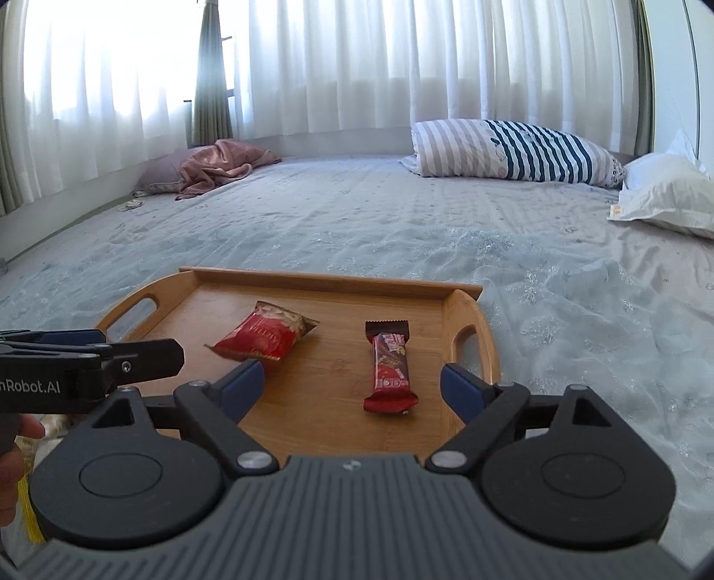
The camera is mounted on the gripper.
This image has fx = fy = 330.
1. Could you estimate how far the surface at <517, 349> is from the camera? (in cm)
approx. 26.8cm
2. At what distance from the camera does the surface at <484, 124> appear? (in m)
approx. 1.173m
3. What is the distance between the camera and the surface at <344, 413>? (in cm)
approx. 22.3cm
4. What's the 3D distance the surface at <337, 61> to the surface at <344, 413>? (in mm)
approx. 1677mm
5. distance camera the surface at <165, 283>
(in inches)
approx. 14.2in
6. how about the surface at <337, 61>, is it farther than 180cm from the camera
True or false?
false
